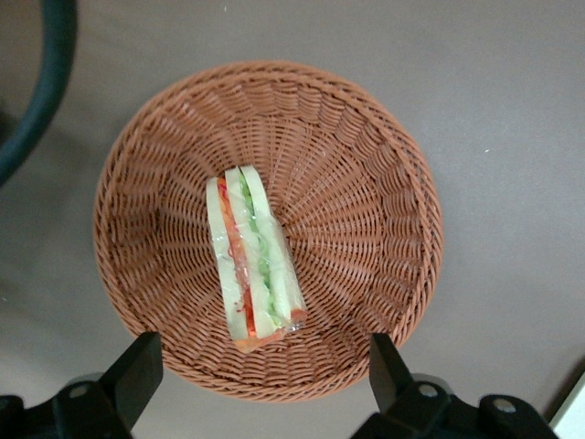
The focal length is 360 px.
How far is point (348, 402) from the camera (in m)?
0.380
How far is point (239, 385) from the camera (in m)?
0.324
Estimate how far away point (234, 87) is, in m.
0.282
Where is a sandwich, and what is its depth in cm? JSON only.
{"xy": [251, 261], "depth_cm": 25.3}
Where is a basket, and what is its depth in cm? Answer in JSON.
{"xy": [415, 201], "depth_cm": 28.2}
